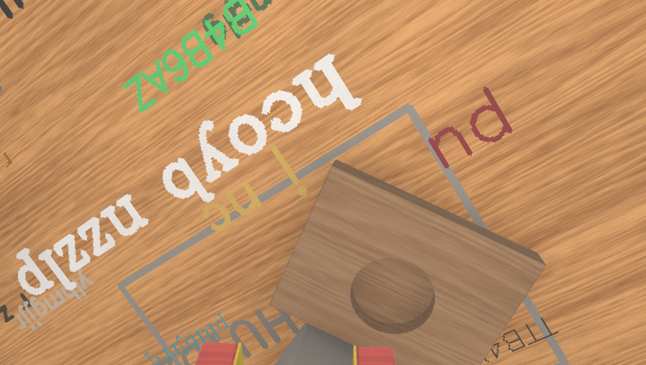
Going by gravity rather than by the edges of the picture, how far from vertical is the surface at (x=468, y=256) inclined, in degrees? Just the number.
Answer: 90
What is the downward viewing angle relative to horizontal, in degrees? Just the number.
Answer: 72
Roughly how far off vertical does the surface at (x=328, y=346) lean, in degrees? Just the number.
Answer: 0
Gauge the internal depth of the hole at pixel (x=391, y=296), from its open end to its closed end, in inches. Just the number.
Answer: 0.3
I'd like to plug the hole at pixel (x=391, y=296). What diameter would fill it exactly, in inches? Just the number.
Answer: 1.4
